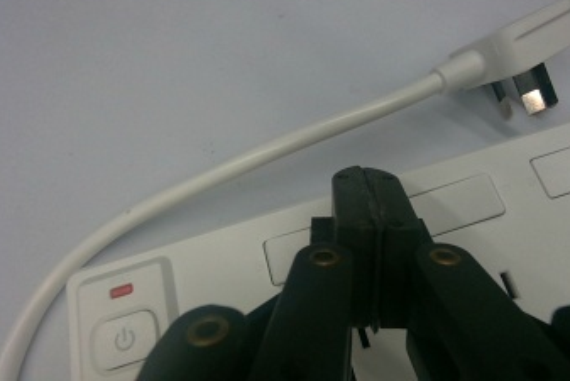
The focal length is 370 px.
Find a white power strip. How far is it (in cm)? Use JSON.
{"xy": [560, 204], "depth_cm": 11.2}
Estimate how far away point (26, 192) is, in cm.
15.0
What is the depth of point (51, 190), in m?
0.15
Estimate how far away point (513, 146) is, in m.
0.12
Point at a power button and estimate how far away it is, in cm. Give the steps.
Position in the image: (127, 334)
Edges: (93, 350), (156, 330)
Size in the image = √((156 − 93)² + (350 − 330)²) = 66 px
Real size ≈ 1.8 cm
Depth = focal length × real size / size in the image = 370 × 1.8 / 66 = 10.1 cm
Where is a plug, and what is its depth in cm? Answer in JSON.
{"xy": [508, 55], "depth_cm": 12.3}
